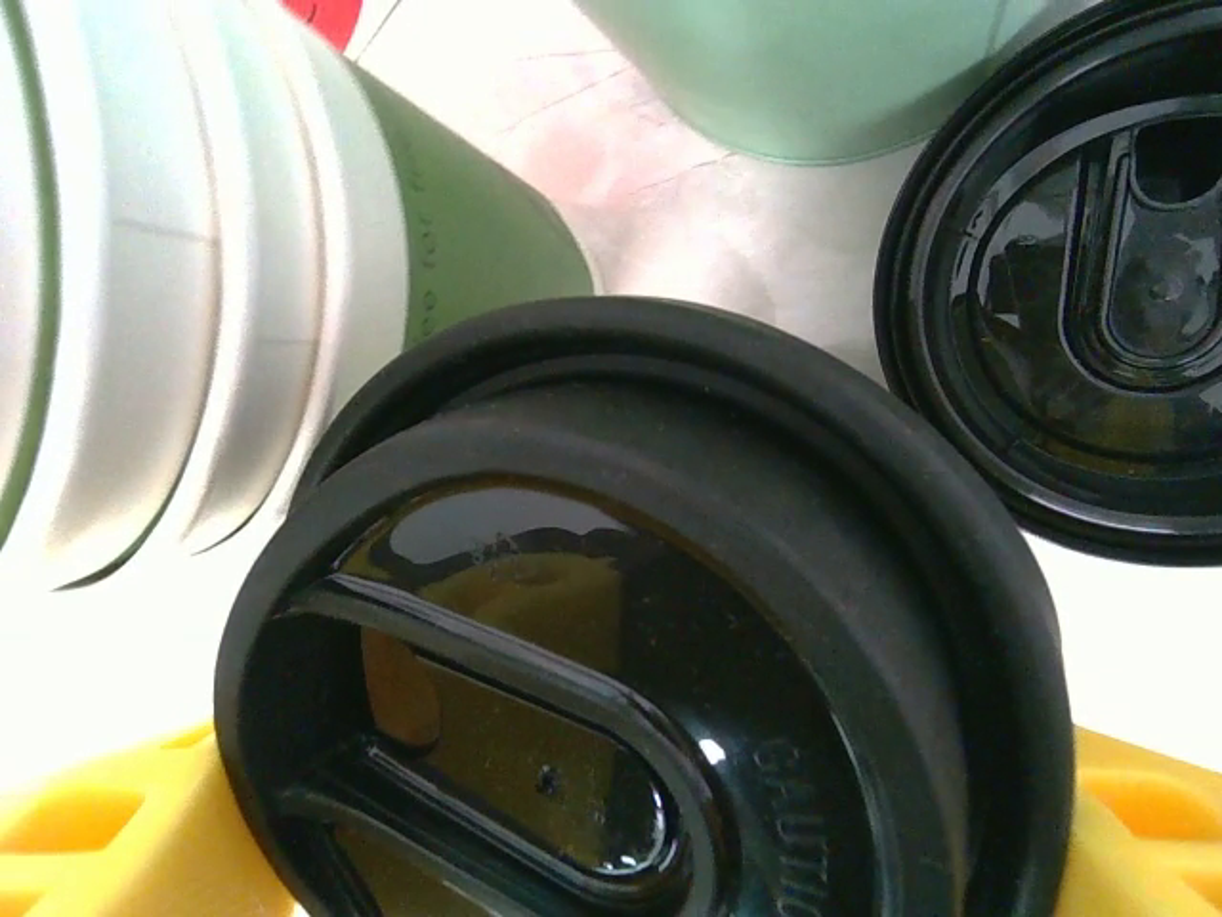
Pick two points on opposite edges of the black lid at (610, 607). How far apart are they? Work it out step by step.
True size ~ 7.3 cm
Edges: (233, 607), (1051, 607)
Size in pixels = 1051 - 233 = 818 px
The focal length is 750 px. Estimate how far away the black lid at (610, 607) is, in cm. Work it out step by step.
Distance = focal length * true size / size in pixels = 750 * 7.3 / 818 = 6.7 cm
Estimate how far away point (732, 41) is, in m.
0.108
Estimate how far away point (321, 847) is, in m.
0.078
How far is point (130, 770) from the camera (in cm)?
7.4
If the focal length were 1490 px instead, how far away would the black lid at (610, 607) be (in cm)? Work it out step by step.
Distance = focal length * true size / size in pixels = 1490 * 7.3 / 818 = 13.3 cm
